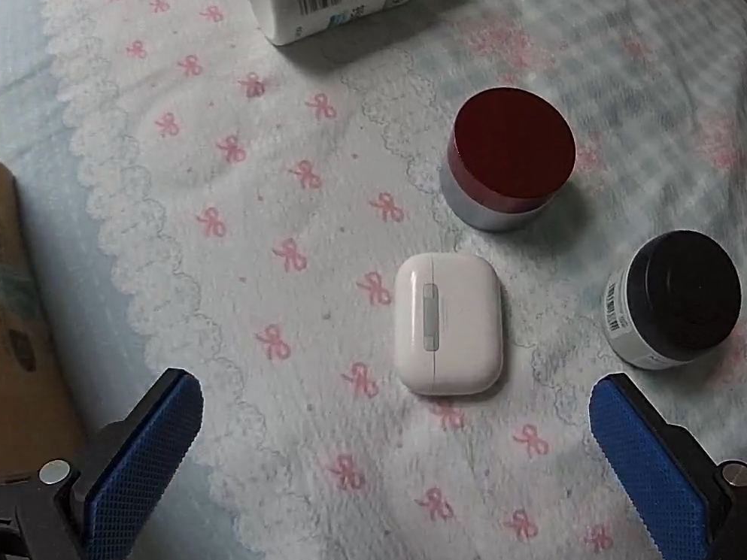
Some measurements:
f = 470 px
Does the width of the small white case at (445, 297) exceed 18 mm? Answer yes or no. Yes.
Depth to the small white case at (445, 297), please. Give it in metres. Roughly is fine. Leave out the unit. 0.18
